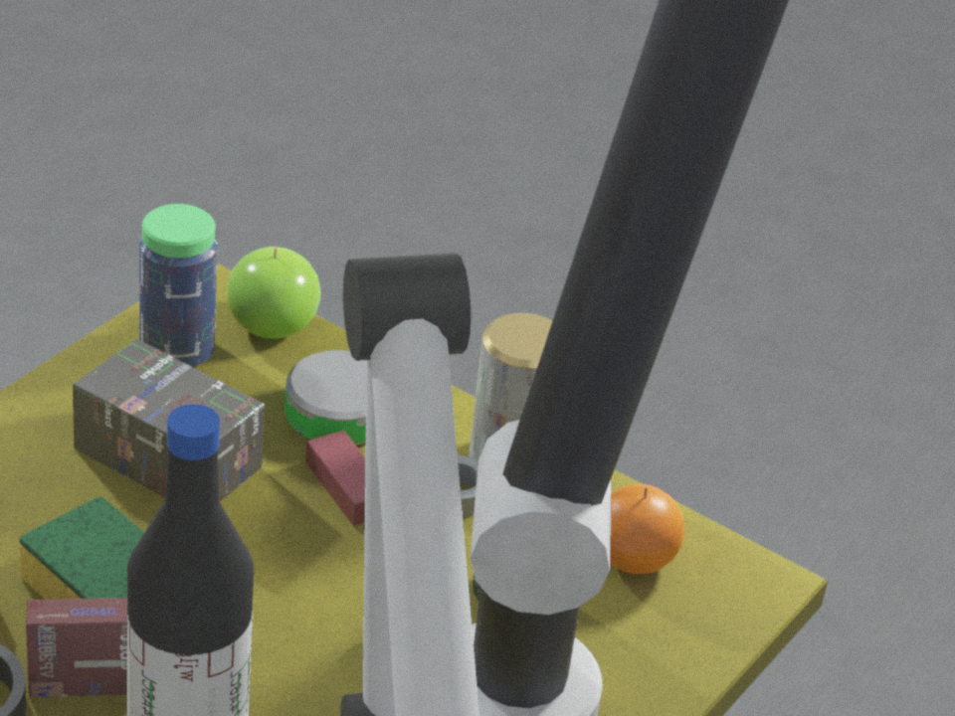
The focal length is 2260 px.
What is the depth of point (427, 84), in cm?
357.4
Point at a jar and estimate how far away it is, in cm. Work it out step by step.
Location: (178, 282)
Endpoints: (175, 358), (179, 203)
Size in pixels = sqrt((179 - 175)^2 + (358 - 203)^2) = 155 px
True size: about 12.3 cm
Distance = focal length * true size / size in pixels = 2260 * 12.3 / 155 = 179.3 cm
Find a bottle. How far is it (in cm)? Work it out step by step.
Location: (190, 588)
Endpoints: (128, 559), (252, 559)
Size in pixels = 252 - 128 = 124 px
True size: about 7.3 cm
Distance = focal length * true size / size in pixels = 2260 * 7.3 / 124 = 133.0 cm
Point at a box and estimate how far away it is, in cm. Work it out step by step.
Location: (139, 411)
Endpoints: (137, 482), (195, 370)
Size in pixels = sqrt((195 - 137)^2 + (482 - 370)^2) = 126 px
True size: about 9.5 cm
Distance = focal length * true size / size in pixels = 2260 * 9.5 / 126 = 170.4 cm
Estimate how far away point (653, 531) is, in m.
1.630
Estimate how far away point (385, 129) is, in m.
3.455
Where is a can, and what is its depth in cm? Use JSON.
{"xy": [327, 396], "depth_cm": 174.5}
